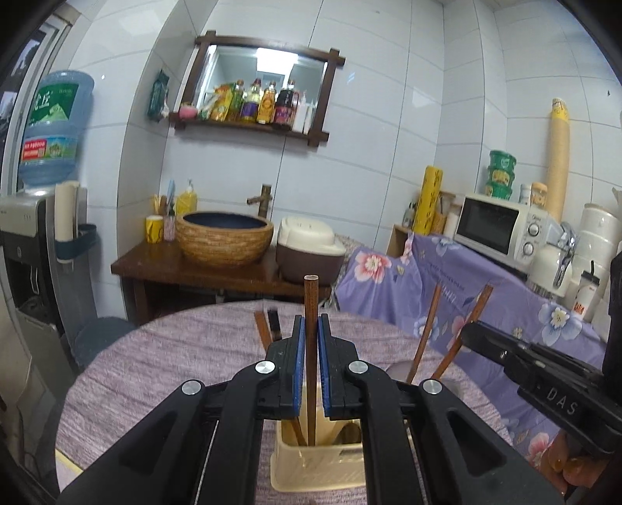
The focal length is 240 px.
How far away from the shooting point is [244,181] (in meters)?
1.065

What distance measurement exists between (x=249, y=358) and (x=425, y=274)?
2.901 feet

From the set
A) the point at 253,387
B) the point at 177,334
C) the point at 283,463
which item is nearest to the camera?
the point at 253,387

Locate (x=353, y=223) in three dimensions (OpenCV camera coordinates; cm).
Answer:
(22.7, -20.2, 126.8)

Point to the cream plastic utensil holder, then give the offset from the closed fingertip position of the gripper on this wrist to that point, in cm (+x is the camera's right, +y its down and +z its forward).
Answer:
(311, 462), offset (0.0, 13.4, 1.5)

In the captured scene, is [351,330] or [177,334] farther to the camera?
[351,330]

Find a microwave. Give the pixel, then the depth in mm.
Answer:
[502,229], 714 mm

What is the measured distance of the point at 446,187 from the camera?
114.5cm

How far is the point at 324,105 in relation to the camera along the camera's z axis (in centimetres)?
99.0

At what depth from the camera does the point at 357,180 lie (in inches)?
46.78

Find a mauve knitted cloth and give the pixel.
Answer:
(156,369)

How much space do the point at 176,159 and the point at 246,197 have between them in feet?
1.355

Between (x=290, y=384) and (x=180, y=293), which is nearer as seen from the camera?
(x=290, y=384)

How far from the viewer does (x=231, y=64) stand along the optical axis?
837 millimetres

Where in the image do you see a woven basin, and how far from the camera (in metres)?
(226, 239), 0.713 metres

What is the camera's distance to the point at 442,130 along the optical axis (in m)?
1.152

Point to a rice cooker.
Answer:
(309, 249)

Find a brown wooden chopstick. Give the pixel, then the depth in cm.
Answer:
(310, 311), 12.0 cm

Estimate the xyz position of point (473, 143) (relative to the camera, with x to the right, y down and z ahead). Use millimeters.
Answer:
(846, -614, 927)

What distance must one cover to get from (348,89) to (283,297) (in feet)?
3.549

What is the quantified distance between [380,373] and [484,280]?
865 millimetres

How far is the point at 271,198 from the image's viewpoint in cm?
107.0

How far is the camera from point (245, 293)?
0.809 m
